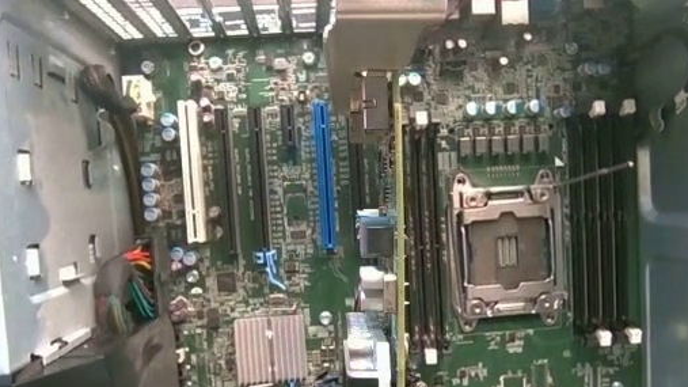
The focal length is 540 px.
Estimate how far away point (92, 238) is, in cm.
27.8
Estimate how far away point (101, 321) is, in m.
0.268
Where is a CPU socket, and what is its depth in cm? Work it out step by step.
Position in the image: (505, 261)
Edge pixels: (502, 188), (510, 315)
Apparent size = sqrt((510 - 502)**2 + (315 - 188)**2) = 127 px
Actual size ~ 8.3 cm
Depth = focal length * actual size / apparent size = 540 * 8.3 / 127 = 35.3 cm
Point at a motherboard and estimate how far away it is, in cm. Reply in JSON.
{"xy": [268, 207], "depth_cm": 33.8}
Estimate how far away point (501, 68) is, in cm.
34.2
